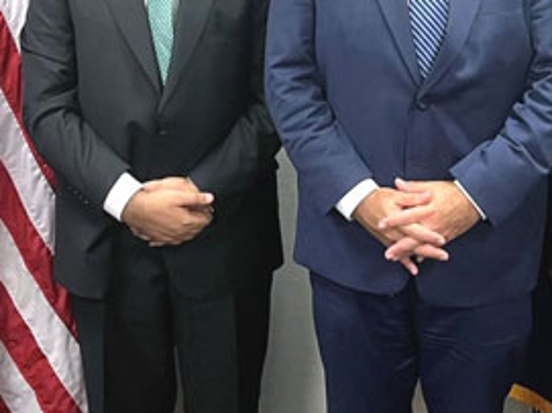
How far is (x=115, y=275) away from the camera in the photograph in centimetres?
251

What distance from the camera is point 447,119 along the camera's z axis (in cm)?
210

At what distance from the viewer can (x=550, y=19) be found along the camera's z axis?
2.08 metres

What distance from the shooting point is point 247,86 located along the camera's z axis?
8.08 feet

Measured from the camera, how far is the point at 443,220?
2.08m

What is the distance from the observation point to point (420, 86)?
82.4 inches

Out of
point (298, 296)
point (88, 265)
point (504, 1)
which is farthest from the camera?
point (298, 296)

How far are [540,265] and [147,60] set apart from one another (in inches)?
40.2

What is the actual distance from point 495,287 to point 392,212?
294 millimetres

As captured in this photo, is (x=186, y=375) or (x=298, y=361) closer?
(x=186, y=375)

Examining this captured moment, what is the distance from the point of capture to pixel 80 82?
2.42 metres

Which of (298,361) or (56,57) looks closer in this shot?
(56,57)

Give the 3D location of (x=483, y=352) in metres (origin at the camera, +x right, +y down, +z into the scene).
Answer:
(0.44, 0.31, 2.23)

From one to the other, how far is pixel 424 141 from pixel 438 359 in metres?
0.48

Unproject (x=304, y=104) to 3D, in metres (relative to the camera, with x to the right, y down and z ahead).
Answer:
(0.06, -0.21, 2.17)

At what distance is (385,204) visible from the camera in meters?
2.09

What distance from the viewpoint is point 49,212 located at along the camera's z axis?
2.78 meters

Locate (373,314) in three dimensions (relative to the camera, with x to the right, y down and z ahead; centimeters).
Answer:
(21, 23, 226)

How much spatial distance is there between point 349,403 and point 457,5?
35.1 inches

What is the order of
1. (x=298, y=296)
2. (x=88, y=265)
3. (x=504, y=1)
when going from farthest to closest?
(x=298, y=296) → (x=88, y=265) → (x=504, y=1)

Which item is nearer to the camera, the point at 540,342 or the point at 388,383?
the point at 388,383

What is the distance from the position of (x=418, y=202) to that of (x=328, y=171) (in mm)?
191

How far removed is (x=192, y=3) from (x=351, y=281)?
2.35ft
